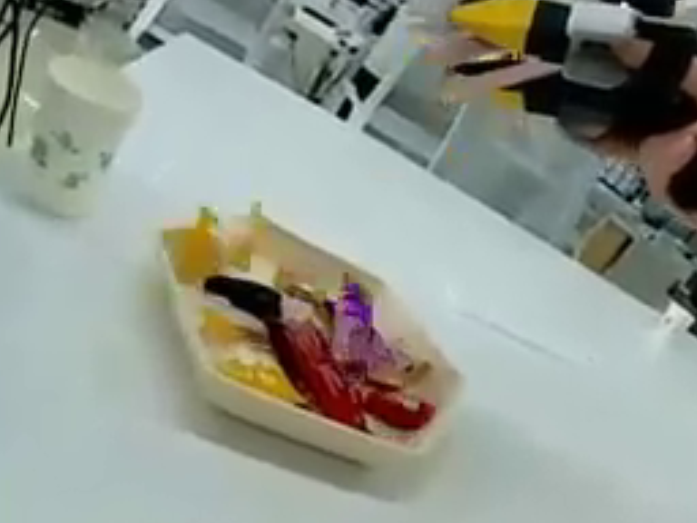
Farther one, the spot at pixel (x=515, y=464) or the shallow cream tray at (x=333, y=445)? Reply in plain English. Between the spot at pixel (x=515, y=464) and the shallow cream tray at (x=333, y=445), the greater distance from the camera belongs to the spot at pixel (x=515, y=464).
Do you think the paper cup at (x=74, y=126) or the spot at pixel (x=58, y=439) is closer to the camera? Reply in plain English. Of the paper cup at (x=74, y=126) and the spot at pixel (x=58, y=439), the shallower in depth is the spot at pixel (x=58, y=439).
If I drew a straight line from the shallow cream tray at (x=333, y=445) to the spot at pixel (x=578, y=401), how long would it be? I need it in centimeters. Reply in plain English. The shallow cream tray at (x=333, y=445) and the spot at pixel (x=578, y=401) are 37.4 cm apart.
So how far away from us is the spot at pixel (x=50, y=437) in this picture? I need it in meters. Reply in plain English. The spot at pixel (x=50, y=437) is at a depth of 0.213 m.
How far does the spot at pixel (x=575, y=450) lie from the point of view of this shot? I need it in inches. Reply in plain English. The spot at pixel (x=575, y=450) sits 17.8 in from the camera.
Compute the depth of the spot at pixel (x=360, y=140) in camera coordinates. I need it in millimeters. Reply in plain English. Along the camera's viewing axis, the spot at pixel (x=360, y=140) is 1068 mm out.
